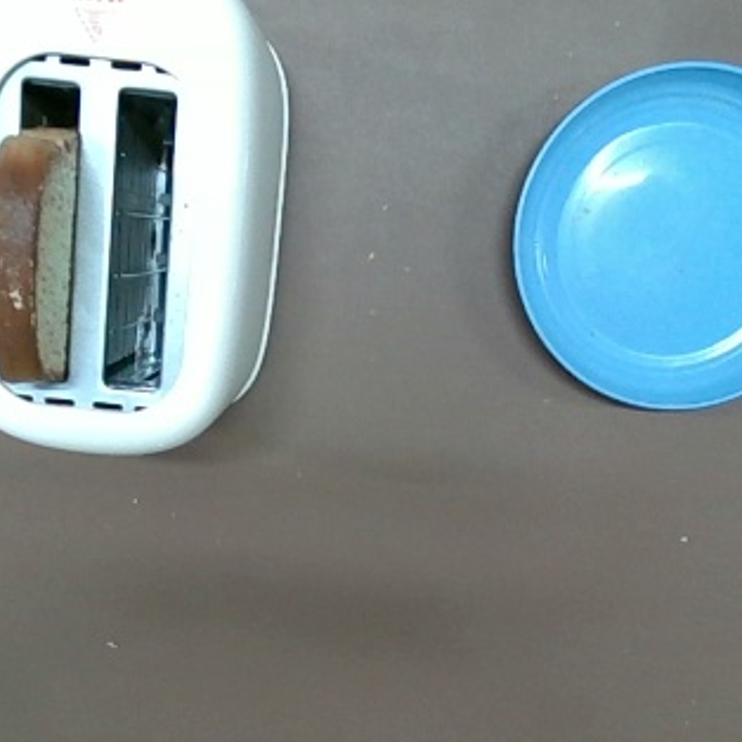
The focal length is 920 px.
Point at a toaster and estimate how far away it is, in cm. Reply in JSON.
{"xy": [124, 88], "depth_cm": 38.8}
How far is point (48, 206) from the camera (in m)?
0.358
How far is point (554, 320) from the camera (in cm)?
54.6
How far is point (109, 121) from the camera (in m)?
0.391
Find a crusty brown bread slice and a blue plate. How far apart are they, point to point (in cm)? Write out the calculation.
Crusty brown bread slice: at (34, 187), depth ≈ 34.5 cm
Blue plate: at (684, 228), depth ≈ 54.3 cm
Offset across the image ≈ 32.0 cm
Depth offset = 54.3 - 34.5 = 19.8 cm
Total distance = sqrt(offset across the image^2 + depth offset^2) = sqrt(32.0^2 + 19.8^2) = 37.6 cm
